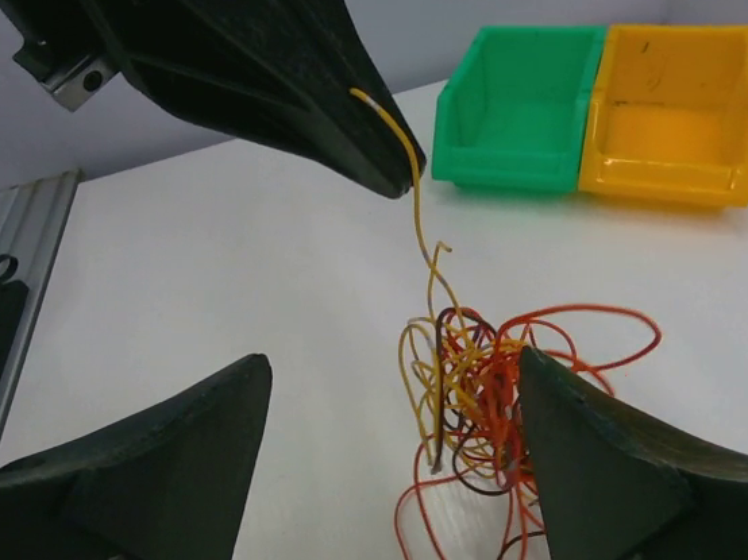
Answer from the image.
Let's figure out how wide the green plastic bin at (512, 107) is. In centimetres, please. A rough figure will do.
12 cm, roughly.
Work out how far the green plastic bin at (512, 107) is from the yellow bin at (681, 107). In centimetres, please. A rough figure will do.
Around 16 cm.
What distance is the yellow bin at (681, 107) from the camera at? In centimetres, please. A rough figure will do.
51 cm.
